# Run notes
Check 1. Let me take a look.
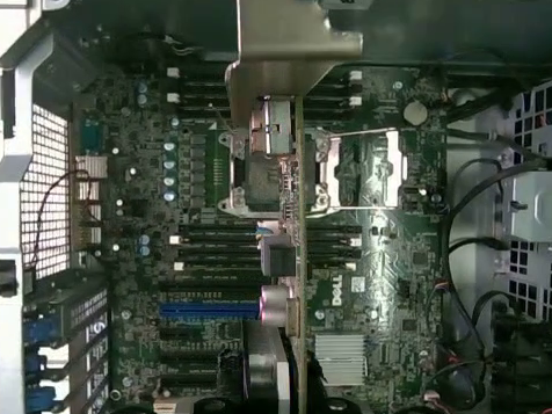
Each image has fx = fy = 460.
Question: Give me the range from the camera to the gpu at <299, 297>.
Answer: 12.8 cm.

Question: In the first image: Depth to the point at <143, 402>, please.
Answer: 37.6 cm.

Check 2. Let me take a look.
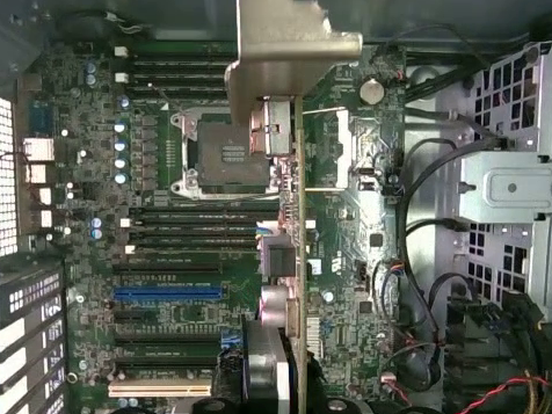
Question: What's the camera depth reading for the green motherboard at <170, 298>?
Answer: 37.7 cm.

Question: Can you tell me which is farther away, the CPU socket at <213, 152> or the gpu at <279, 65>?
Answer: The CPU socket.

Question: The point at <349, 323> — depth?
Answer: 39.2 cm.

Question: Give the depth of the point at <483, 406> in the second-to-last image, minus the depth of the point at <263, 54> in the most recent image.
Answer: 29.2 cm.

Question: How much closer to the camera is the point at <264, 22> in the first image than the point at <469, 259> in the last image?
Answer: 30.4 cm.

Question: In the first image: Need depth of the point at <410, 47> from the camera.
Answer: 35.4 cm.

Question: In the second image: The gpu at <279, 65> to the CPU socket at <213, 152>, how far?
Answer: 27.9 cm.

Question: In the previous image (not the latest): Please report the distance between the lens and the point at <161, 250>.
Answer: 37.8 cm.

